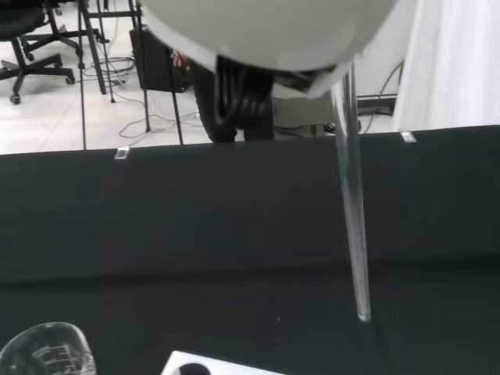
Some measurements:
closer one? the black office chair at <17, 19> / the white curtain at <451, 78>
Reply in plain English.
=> the white curtain
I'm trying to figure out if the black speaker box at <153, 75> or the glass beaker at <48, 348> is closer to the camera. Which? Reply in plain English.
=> Pretty sure it's the glass beaker.
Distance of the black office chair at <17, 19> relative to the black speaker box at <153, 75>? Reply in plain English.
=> It's about 30.6 inches.
